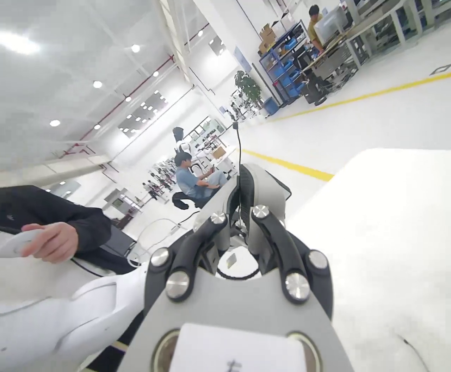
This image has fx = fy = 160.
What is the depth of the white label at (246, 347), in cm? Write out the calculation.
Actual size ≈ 3.8 cm
Edges: (175, 347), (302, 347)
Apparent size = 302 - 175 = 127 px
Depth = focal length · actual size / apparent size = 160 · 3.8 / 127 = 4.8 cm
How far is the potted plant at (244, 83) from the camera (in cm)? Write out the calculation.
Actual size ≈ 121.4 cm
Edges: (235, 74), (261, 100)
Apparent size = √((261 - 235)² + (100 - 74)²) = 37 px
Depth = focal length · actual size / apparent size = 160 · 121.4 / 37 = 525.0 cm
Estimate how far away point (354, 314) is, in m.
0.303
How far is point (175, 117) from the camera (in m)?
6.619
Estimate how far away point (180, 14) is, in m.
4.883
